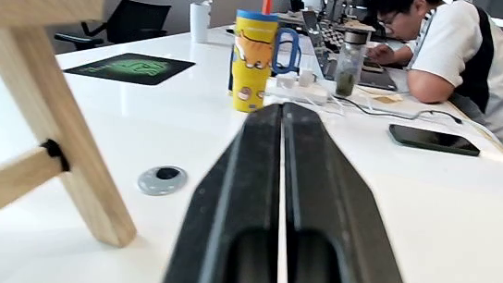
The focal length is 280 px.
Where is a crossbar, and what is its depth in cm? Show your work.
Position in the image: (11, 182)
Endpoints: (1, 164), (21, 197)
Size in the image = sqrt((21 - 1)**2 + (197 - 164)**2) = 39 px
Physical size ~ 2.5 cm
Distance = focal length * physical size / size in the image = 280 * 2.5 / 39 = 17.9 cm
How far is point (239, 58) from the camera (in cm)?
55.6
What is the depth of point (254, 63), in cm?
55.1
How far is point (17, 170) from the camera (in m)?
0.175
